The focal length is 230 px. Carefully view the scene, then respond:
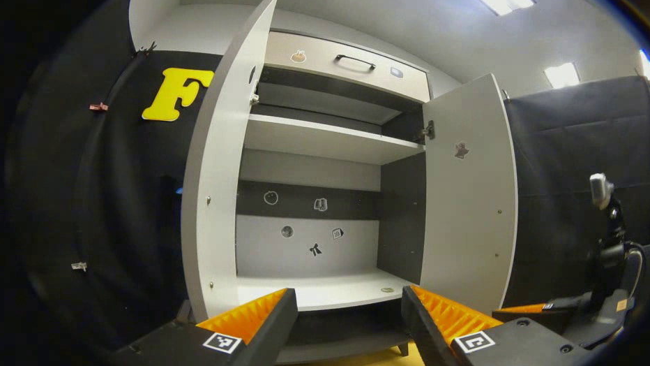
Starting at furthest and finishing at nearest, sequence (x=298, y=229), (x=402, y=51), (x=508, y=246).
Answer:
(x=402, y=51) → (x=298, y=229) → (x=508, y=246)

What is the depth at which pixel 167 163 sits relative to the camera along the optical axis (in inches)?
28.69

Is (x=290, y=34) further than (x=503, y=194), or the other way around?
(x=290, y=34)

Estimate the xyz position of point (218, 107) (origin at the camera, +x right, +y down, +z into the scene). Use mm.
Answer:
(-105, -82, 188)

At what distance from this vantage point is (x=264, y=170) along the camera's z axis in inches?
28.03

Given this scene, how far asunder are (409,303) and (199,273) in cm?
16.7

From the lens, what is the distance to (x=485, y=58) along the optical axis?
4.453 ft

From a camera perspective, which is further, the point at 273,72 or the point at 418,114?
the point at 418,114

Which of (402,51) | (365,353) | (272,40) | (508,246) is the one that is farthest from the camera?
(402,51)

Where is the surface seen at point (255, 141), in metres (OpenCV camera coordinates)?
(-0.208, -0.139, 0.631)

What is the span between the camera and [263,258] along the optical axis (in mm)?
665

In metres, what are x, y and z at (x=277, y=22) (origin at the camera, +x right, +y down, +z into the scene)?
(-0.388, -1.313, 1.190)

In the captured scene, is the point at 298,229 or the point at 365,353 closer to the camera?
the point at 365,353

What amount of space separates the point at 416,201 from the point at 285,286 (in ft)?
1.492

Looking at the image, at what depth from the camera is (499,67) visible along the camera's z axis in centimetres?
138.0

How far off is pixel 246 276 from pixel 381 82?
753 mm

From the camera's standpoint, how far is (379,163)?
79.3cm

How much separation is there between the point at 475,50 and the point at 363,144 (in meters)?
1.868

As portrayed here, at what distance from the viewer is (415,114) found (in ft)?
2.104

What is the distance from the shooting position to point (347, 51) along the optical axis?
0.553 metres

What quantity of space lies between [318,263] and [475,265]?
0.505 meters

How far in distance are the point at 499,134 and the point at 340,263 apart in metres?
0.659

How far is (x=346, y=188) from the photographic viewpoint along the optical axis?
78.5cm
